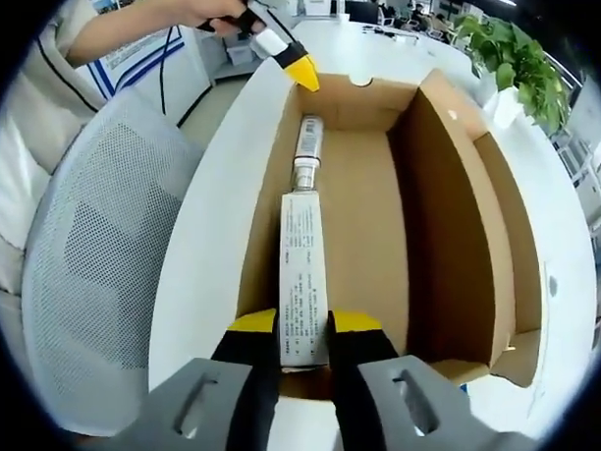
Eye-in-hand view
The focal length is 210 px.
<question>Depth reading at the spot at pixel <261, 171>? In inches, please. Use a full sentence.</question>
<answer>In this image, the depth of the spot at pixel <261, 171> is roughly 9.6 in.</answer>
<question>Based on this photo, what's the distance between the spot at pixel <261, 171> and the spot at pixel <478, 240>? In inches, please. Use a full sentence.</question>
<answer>The actual distance between the spot at pixel <261, 171> and the spot at pixel <478, 240> is close to 9.3 in.</answer>
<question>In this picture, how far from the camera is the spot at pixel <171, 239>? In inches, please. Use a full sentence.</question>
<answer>The distance between the lens and the spot at pixel <171, 239> is 8.4 in.</answer>
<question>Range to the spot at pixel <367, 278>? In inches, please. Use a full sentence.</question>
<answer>The scene depth at the spot at pixel <367, 278> is 7.0 in.</answer>
